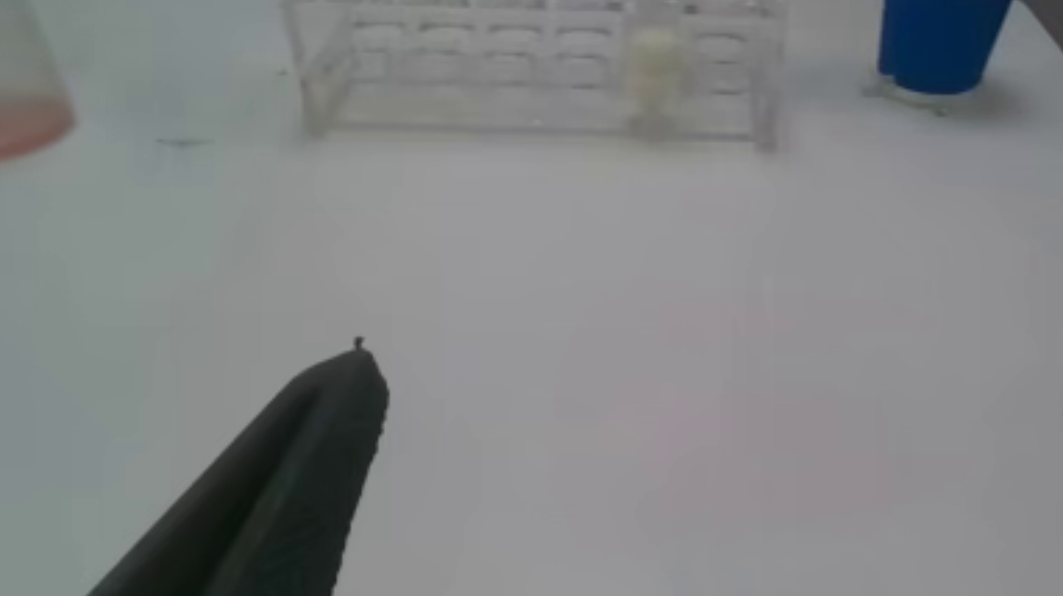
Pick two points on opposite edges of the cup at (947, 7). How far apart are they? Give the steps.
True span ~ 6.2 cm
Edge pixels: (887, 2), (1006, 12)
Apparent span = sqrt((1006 - 887)**2 + (12 - 2)**2) = 119 px
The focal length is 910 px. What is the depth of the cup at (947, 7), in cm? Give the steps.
Depth = focal length * true span / apparent span = 910 * 6.2 / 119 = 47.4 cm
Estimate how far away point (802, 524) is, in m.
0.289
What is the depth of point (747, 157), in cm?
45.6
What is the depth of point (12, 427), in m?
0.310
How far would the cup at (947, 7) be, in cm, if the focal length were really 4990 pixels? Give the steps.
Depth = focal length * true span / apparent span = 4990 * 6.2 / 119 = 260.0 cm
